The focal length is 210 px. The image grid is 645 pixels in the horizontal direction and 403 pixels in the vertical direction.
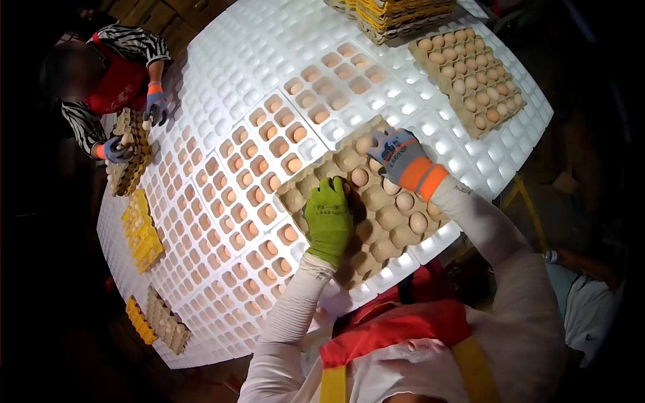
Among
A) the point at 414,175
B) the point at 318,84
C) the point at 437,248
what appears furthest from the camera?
the point at 318,84

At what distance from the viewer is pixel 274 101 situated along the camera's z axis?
54.0cm

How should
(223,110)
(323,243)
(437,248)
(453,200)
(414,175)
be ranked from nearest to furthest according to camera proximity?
(453,200) < (414,175) < (323,243) < (437,248) < (223,110)

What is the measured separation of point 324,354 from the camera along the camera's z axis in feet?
0.769

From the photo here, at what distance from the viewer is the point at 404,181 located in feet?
1.032

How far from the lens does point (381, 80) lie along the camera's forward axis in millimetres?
468

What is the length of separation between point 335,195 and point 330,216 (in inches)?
1.46

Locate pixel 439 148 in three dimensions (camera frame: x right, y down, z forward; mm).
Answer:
(307, -126, 476)

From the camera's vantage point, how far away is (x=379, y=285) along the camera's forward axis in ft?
1.522

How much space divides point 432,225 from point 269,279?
0.453m

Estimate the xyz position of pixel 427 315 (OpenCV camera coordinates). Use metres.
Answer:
(0.155, 0.178, 0.239)

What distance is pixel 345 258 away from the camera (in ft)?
1.400

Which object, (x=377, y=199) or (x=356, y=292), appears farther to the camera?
(x=356, y=292)

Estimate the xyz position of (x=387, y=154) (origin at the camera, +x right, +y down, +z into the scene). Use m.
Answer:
(0.105, -0.068, 0.325)

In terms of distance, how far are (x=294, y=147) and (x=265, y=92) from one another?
0.193 metres

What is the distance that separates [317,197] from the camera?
36.1 cm

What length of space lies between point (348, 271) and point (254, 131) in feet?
1.400

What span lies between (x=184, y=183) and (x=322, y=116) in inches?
19.25

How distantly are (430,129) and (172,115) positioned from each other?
34.76 inches

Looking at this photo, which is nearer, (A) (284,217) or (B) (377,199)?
(B) (377,199)

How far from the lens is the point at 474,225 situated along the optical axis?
10.22 inches

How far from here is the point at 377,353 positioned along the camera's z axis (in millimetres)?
199

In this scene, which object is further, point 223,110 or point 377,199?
point 223,110
